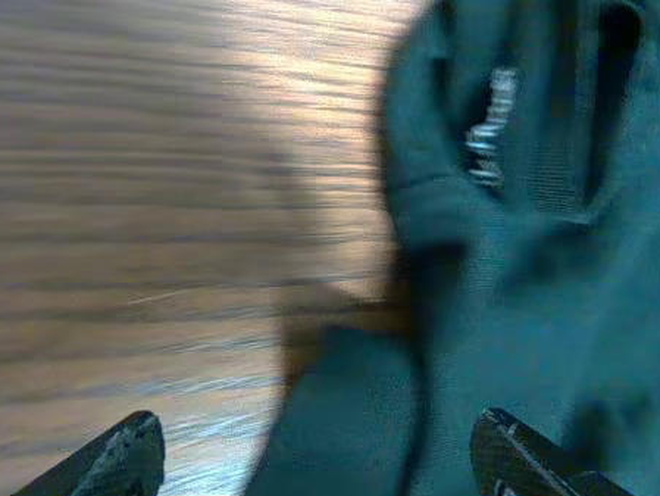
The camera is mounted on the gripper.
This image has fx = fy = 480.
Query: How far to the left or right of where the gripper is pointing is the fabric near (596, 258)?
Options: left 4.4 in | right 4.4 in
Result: right 4.4 in
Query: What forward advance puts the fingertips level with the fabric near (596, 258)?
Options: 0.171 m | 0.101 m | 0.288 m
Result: 0.101 m
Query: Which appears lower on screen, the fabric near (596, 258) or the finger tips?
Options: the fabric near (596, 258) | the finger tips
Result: the finger tips
